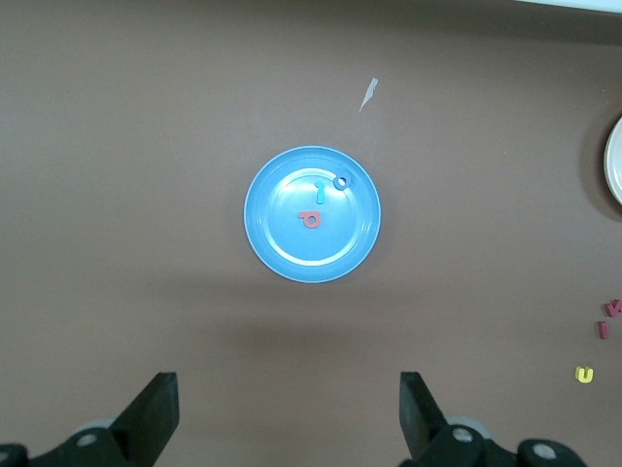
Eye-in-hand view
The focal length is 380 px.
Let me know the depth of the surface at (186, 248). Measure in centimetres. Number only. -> 56.2
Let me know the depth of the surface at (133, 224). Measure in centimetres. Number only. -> 55.6
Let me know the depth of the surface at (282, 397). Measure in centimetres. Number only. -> 58.3
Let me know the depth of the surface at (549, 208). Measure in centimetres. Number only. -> 58.4
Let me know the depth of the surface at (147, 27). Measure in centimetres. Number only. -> 53.8
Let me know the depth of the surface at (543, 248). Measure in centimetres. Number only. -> 58.8
